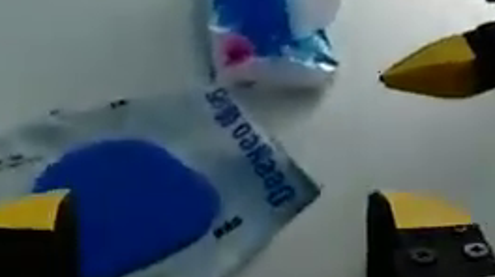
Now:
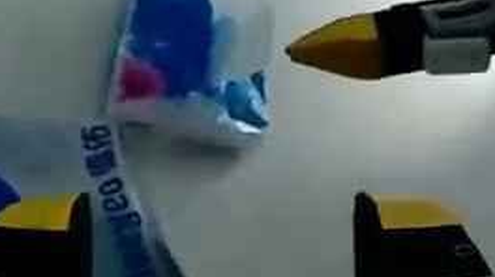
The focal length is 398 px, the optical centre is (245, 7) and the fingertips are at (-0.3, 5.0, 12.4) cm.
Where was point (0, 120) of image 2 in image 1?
[142, 101]
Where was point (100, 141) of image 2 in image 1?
[221, 100]
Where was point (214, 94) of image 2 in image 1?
[299, 45]
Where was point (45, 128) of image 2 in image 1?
[178, 99]
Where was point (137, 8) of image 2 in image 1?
out of view
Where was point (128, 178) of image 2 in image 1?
[253, 121]
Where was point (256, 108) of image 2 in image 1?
[327, 52]
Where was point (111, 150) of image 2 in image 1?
[232, 104]
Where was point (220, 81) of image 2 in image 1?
[301, 34]
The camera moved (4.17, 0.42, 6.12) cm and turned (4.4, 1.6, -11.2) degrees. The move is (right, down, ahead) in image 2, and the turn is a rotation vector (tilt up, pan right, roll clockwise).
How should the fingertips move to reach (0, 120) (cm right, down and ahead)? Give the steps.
Match in image 1: (142, 101)
Lens distortion: too large to triangulate
Depth ≈ 17.0 cm
Right of the camera ≈ -12.5 cm
Down from the camera ≈ 5.8 cm
Offset = (right, down, depth) - fingertips = (-12.5, 5.8, 17.0) - (-0.3, 5.0, 12.4) = (-12.2, 0.8, 4.6) cm
Is that point where the fingertips would close? no
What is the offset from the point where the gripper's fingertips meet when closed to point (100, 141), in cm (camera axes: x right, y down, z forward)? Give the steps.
Match in image 1: (221, 100)
Lens distortion: too large to triangulate
Depth ≈ 19.3 cm
Right of the camera ≈ -7.7 cm
Down from the camera ≈ 7.1 cm
Offset = (right, down, depth) - fingertips = (-7.7, 7.1, 19.3) - (-0.3, 5.0, 12.4) = (-7.4, 2.1, 6.9) cm
Is that point where the fingertips would close? no
